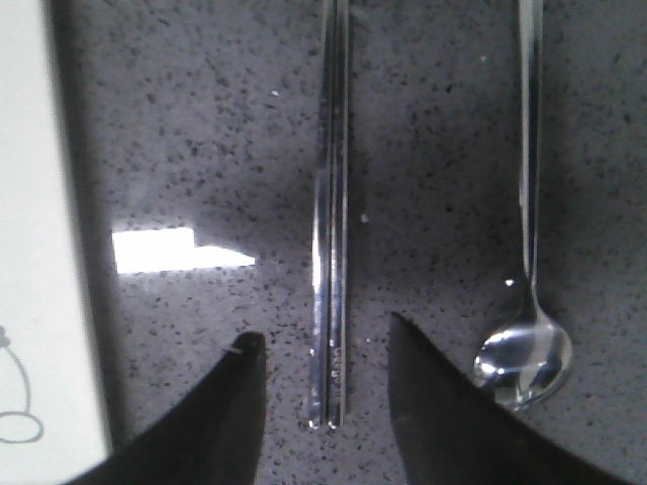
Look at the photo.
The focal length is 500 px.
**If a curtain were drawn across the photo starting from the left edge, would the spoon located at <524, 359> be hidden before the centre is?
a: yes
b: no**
b

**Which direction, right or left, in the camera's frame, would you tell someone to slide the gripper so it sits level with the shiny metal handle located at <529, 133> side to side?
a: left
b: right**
b

